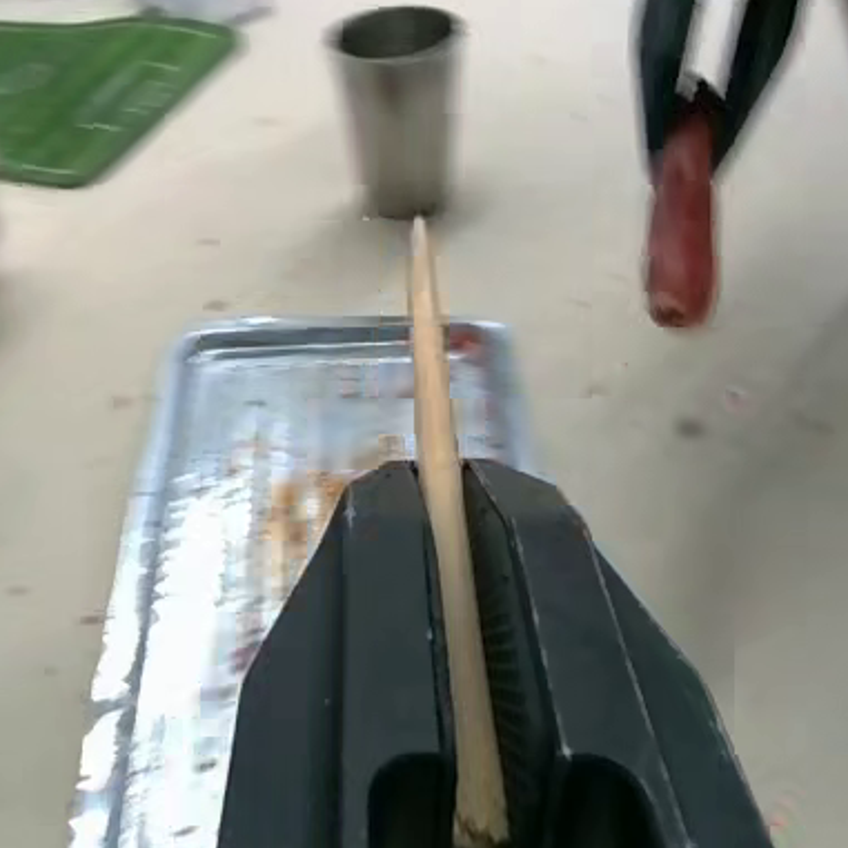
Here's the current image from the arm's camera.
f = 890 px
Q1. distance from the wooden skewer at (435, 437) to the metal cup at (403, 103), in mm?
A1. Approximately 328 mm

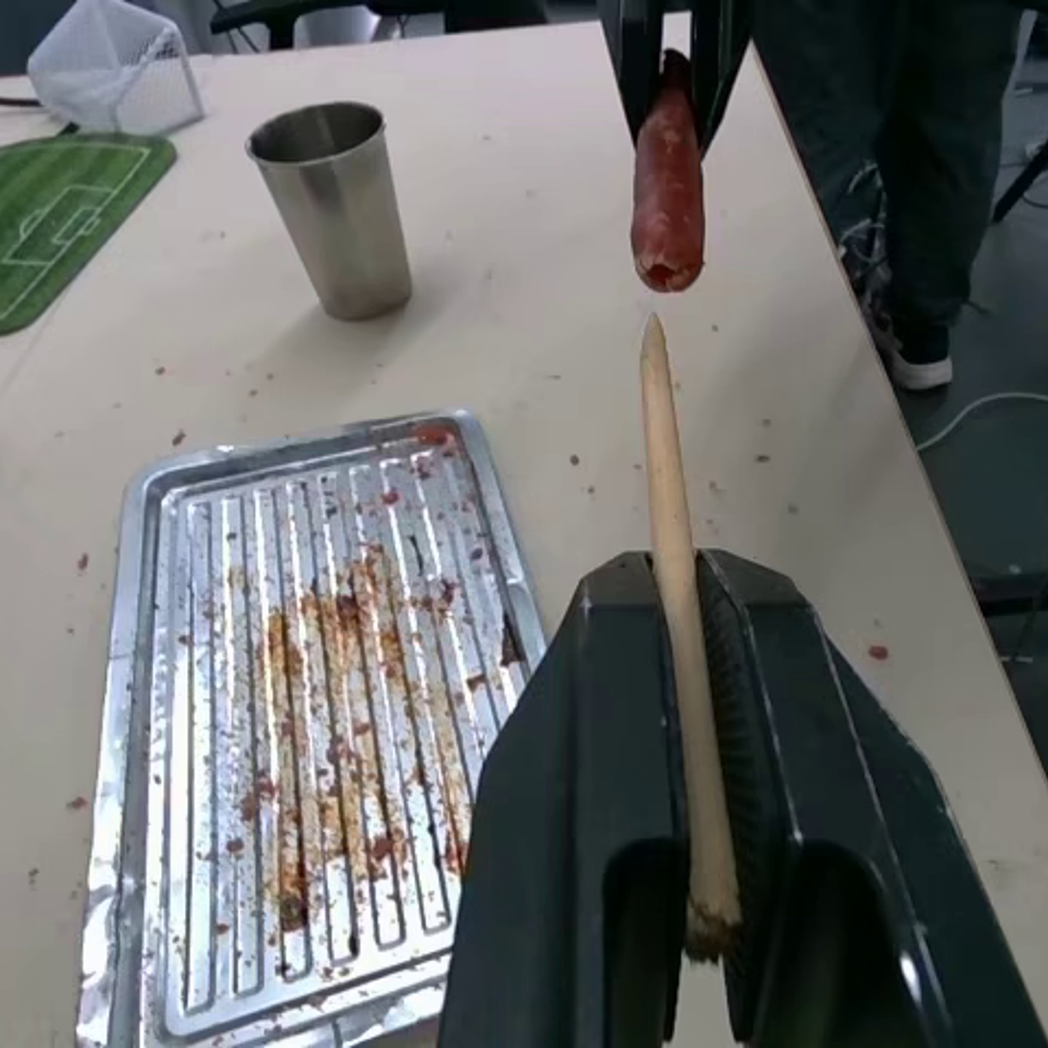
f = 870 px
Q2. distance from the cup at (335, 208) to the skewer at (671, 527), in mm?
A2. Approximately 337 mm

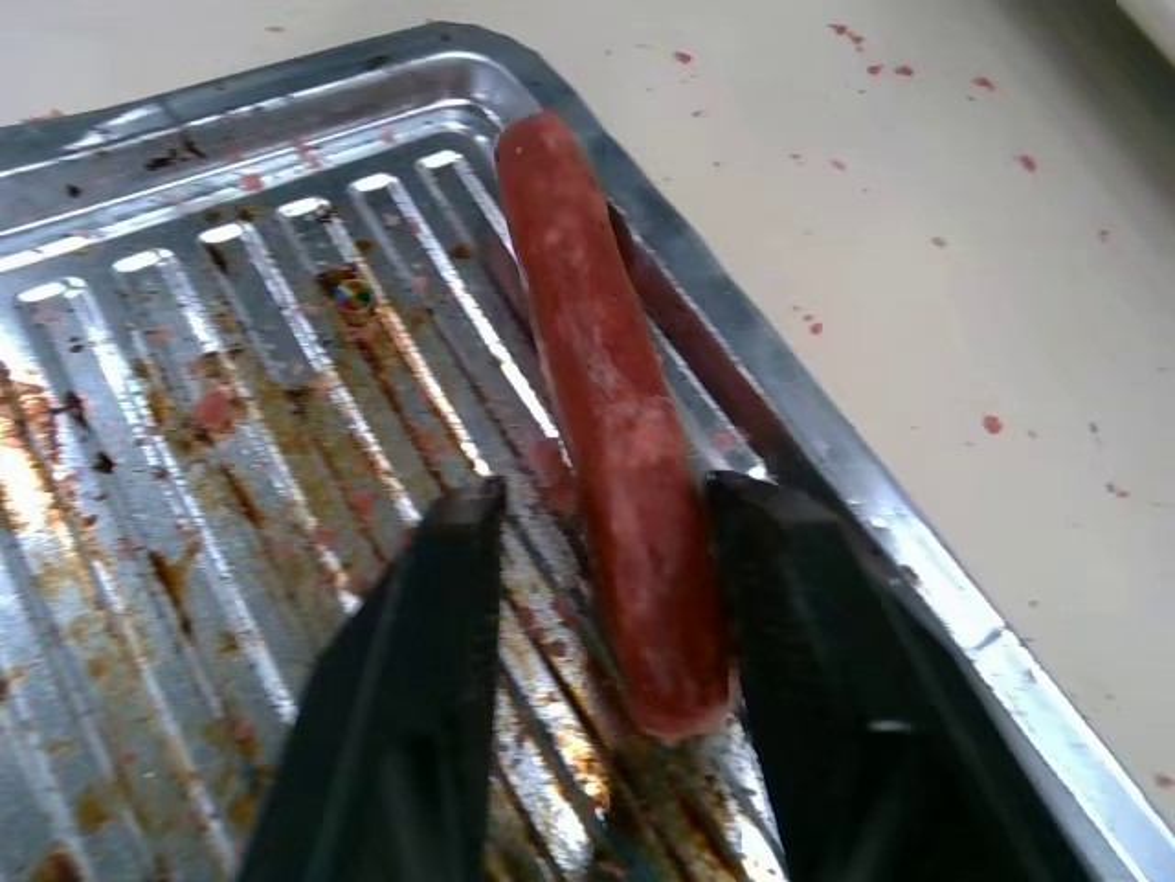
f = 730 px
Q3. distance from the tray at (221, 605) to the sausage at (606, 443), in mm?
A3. Approximately 55 mm

